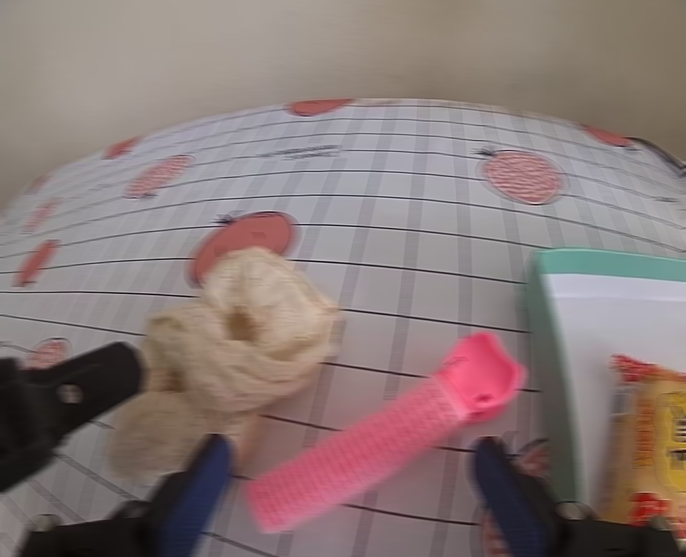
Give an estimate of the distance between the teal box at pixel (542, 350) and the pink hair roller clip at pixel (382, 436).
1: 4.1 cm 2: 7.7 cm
2: 7.7 cm
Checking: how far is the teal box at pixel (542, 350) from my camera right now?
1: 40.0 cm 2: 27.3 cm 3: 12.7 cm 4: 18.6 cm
3: 12.7 cm
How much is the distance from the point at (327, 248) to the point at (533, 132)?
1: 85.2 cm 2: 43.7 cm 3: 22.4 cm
3: 22.4 cm
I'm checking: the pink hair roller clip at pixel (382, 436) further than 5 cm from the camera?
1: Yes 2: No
1: Yes
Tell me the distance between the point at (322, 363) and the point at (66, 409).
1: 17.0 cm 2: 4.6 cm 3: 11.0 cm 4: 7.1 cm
3: 11.0 cm
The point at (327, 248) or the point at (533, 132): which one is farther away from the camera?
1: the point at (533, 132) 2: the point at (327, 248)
1: the point at (533, 132)
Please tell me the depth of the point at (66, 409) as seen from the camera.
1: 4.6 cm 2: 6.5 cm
2: 6.5 cm
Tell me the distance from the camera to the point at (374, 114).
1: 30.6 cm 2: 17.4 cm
1: 30.6 cm
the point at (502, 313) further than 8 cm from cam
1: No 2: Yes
2: Yes
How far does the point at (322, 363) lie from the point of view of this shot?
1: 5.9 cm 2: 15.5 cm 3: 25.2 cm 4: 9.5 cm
2: 15.5 cm
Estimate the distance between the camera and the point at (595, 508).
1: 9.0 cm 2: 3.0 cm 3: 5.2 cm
1: 9.0 cm
